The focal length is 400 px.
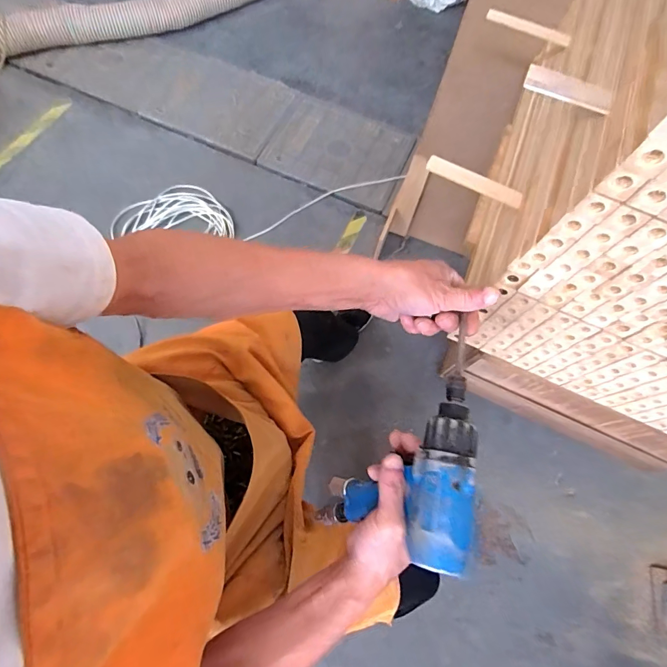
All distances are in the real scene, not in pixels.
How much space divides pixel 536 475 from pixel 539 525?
0.431 feet

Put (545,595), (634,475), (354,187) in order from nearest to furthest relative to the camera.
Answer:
(545,595)
(634,475)
(354,187)

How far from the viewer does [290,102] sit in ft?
5.531

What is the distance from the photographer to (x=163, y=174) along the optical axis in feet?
5.029

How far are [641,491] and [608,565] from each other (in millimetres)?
244

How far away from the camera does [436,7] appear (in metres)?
2.038

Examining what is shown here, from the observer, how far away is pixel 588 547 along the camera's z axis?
1120 millimetres

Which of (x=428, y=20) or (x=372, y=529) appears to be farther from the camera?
(x=428, y=20)

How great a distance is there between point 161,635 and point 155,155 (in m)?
1.680

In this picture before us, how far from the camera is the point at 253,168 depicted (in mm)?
1522

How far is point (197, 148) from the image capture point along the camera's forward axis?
154.8 cm

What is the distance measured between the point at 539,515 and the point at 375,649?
0.564 m

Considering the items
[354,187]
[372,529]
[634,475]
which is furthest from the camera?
[354,187]

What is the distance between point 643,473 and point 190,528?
140.5 centimetres

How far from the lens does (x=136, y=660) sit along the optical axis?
0.224 metres

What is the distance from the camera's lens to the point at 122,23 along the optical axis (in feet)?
5.921

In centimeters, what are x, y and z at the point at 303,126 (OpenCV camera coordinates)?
(-12.6, -85.5, 163.3)

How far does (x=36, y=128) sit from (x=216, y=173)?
753 millimetres

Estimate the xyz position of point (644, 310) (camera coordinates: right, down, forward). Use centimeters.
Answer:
(29.5, -2.3, 38.2)

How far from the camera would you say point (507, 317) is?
19.17 inches

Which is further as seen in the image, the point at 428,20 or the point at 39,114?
the point at 428,20

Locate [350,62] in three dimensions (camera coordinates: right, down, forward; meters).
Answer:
(0.078, -1.260, 1.839)

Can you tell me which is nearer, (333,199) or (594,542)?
(594,542)
